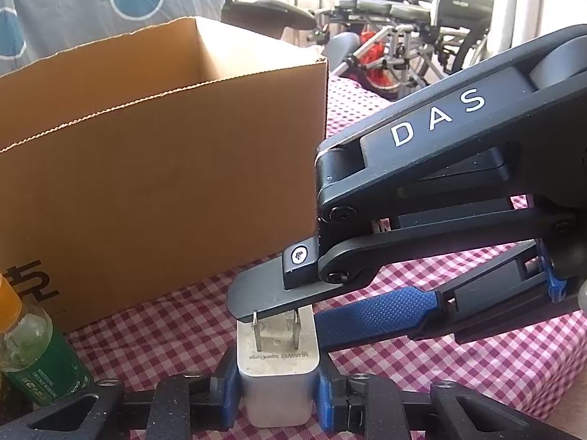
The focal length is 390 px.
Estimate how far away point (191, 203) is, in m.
0.173
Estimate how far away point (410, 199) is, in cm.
8.0
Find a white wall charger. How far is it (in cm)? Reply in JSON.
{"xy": [278, 371], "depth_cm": 11.8}
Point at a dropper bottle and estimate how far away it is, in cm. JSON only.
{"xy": [19, 340], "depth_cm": 11.7}
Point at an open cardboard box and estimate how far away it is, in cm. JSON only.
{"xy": [97, 175], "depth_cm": 14.1}
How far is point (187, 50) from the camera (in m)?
0.299
